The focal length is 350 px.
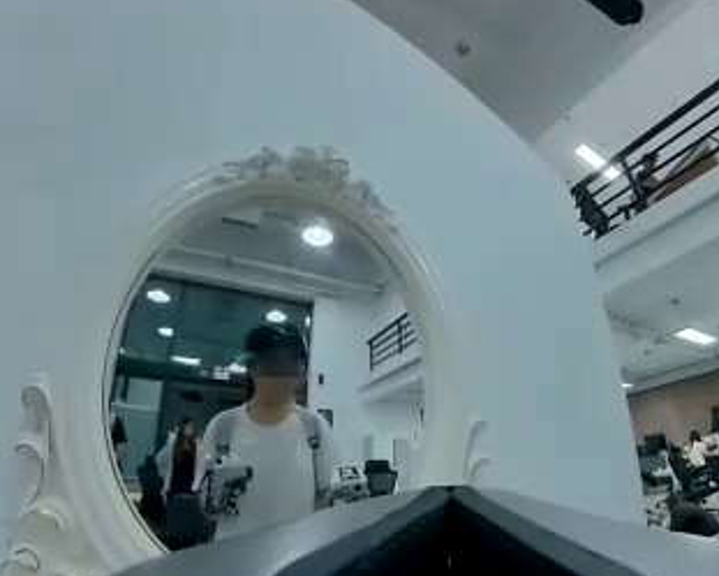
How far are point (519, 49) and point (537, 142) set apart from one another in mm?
1281

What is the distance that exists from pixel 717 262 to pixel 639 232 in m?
0.928

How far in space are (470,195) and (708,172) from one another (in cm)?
264.9

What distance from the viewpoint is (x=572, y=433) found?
61.5cm

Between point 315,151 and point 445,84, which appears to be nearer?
point 315,151

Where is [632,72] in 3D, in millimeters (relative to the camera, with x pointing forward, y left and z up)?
(3010, -3074, 2692)

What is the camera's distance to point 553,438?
0.589m

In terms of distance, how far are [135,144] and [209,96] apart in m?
0.178

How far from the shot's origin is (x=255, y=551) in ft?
0.226

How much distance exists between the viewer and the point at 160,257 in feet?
1.557

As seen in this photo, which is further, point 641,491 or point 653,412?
point 653,412

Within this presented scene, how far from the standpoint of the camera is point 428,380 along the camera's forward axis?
552mm

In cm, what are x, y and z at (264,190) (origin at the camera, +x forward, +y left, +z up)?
(55.5, 15.2, 15.2)

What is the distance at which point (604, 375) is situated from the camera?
76.3 centimetres

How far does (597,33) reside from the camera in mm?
2920

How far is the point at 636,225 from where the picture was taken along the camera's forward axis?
2.362 m

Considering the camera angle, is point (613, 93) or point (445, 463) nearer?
point (445, 463)

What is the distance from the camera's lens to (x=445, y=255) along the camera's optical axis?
66.8 cm

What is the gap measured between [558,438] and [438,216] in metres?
0.532

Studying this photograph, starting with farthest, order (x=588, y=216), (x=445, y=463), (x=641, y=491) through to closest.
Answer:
(x=588, y=216) > (x=641, y=491) > (x=445, y=463)

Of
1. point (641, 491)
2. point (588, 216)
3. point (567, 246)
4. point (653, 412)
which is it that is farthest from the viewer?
point (653, 412)

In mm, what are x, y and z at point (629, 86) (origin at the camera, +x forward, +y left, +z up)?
(3154, -3146, 2589)

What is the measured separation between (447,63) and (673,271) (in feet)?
11.583
